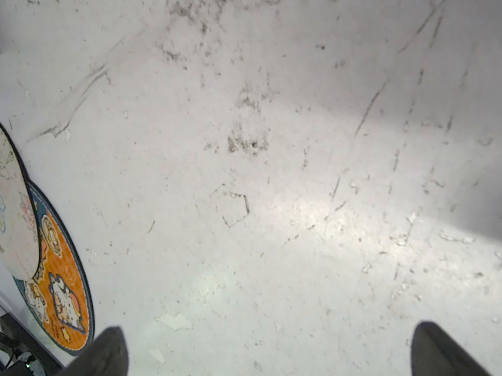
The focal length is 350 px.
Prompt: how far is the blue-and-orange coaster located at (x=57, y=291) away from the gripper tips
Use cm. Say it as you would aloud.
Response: Thirty-two centimetres

